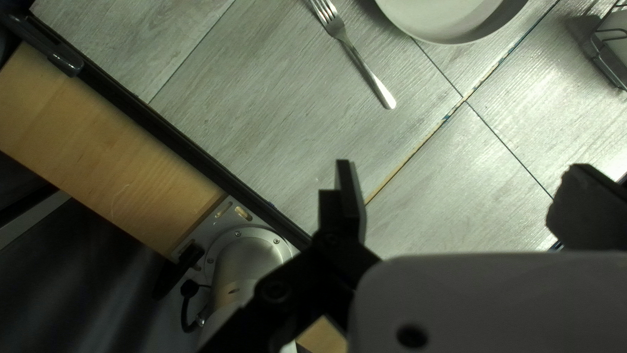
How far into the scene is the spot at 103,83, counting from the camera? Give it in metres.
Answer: 0.411m
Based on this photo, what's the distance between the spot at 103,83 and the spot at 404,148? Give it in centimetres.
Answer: 39.5cm
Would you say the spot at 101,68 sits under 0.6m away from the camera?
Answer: Yep
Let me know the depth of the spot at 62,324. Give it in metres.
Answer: 0.564m
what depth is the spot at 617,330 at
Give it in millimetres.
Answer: 65mm
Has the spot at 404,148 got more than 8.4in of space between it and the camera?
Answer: Yep
